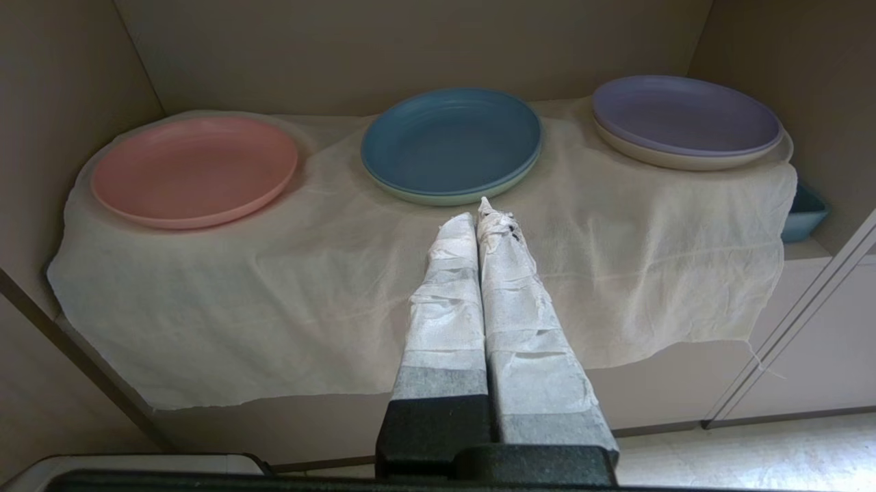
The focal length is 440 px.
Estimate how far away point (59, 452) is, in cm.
55.1
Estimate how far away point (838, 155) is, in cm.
44.9
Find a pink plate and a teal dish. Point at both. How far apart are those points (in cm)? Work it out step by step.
Pink plate: pixel (196, 170), depth ≈ 48.8 cm
Teal dish: pixel (805, 212), depth ≈ 46.0 cm
Offset in the image plane ≈ 65.6 cm
Depth offset = 48.8 - 46.0 = 2.8 cm
Distance = √(offset in the image plane² + depth offset²) = √(65.6² + 2.8²) = 65.7 cm
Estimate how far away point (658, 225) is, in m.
0.438
